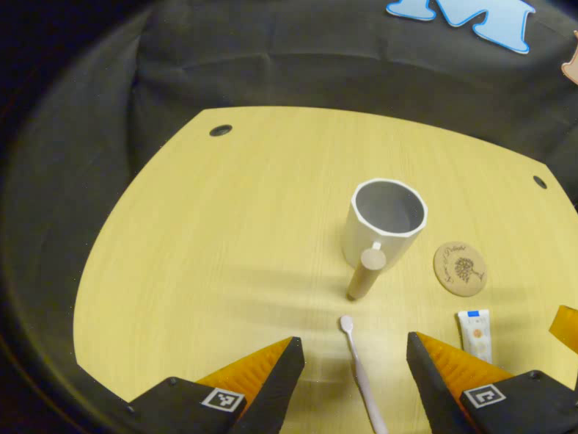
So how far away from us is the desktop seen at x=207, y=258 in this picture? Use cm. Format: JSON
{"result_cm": 33.0}
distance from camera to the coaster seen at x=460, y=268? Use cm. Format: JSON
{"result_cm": 26.9}
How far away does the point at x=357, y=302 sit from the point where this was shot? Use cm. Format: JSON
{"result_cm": 26.7}
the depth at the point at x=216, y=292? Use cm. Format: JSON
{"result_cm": 29.4}
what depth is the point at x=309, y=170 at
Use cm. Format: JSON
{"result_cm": 43.7}
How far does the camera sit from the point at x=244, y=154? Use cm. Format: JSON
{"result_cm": 49.2}
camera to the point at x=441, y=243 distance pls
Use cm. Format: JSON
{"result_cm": 30.6}
